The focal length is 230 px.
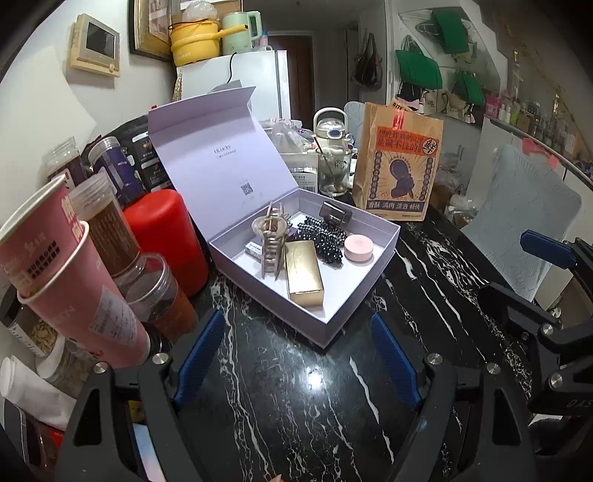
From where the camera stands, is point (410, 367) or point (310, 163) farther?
point (310, 163)

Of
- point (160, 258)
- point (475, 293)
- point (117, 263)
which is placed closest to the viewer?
point (117, 263)

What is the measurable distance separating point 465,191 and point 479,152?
16.24 inches

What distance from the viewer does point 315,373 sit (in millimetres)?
239

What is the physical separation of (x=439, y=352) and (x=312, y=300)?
19.1cm

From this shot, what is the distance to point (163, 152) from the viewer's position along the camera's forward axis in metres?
0.304

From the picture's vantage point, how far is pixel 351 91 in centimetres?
246.9

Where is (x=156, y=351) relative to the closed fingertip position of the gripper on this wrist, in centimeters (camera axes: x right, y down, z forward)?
(-13.9, 6.6, 4.9)

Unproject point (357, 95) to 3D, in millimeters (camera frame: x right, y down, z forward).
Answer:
(814, -2025, 2390)

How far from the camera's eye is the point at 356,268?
0.356 m

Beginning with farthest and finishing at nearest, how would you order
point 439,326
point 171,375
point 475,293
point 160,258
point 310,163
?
point 310,163, point 475,293, point 439,326, point 160,258, point 171,375

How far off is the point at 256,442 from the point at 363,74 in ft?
8.304

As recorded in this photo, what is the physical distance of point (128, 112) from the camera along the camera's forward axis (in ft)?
1.464

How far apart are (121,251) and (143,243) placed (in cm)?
4.8

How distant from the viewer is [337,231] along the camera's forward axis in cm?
39.2

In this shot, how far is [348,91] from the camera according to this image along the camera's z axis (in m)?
2.511

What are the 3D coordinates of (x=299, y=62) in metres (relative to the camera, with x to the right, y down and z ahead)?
(0.062, -3.116, 2.808)

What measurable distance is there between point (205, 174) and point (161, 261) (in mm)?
178

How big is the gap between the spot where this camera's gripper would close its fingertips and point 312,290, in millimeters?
154

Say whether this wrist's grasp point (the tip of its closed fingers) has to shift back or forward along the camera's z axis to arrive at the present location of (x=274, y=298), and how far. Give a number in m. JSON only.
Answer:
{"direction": "forward", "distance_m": 0.144}

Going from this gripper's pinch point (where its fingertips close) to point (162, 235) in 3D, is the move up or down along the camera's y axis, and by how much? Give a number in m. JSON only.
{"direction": "up", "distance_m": 0.054}

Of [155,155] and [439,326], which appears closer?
[439,326]

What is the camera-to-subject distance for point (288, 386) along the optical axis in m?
0.228

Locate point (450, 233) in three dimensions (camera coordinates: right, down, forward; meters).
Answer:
(0.345, -0.040, 0.422)

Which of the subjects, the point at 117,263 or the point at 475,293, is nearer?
the point at 117,263

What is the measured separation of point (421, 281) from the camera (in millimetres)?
330

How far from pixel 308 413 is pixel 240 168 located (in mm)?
389
